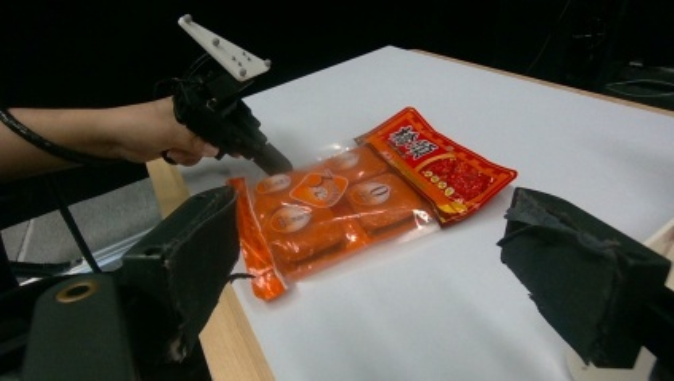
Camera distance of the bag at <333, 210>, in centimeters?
approximately 32.5 cm
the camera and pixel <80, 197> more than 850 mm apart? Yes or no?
yes
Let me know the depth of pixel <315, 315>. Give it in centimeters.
approximately 26.3 cm
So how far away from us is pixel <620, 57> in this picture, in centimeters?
approximately 184.9 cm
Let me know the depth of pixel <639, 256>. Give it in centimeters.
approximately 5.9 cm
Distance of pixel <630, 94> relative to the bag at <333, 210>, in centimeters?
approximately 194.3 cm
